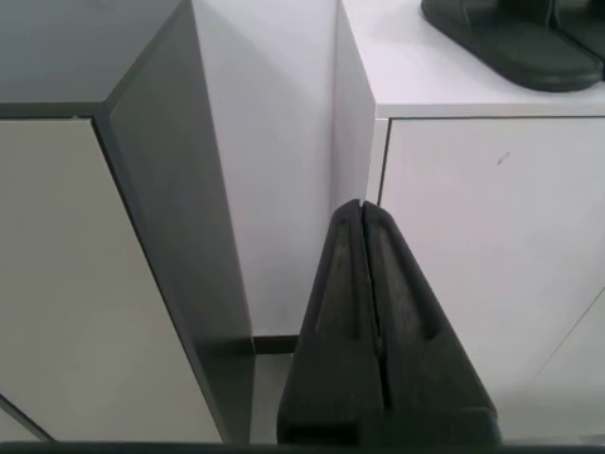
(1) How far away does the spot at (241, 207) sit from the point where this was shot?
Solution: That's 53.9 cm.
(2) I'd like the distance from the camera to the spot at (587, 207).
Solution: 26.5 cm.
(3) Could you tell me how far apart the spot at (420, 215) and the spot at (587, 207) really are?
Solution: 11.6 cm or so.
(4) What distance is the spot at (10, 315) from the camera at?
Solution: I'd say 33.8 cm.
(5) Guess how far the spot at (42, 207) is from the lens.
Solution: About 26.1 cm.
